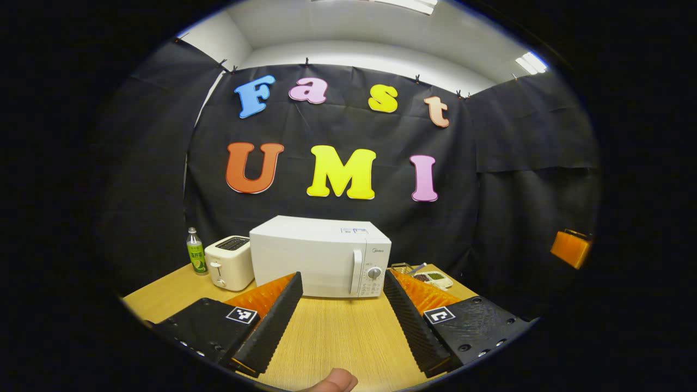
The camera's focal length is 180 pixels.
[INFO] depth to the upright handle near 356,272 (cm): 42.7
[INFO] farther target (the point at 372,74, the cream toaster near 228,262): point at 372,74
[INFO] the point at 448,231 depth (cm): 86.6
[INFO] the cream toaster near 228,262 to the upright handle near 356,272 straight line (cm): 36.1
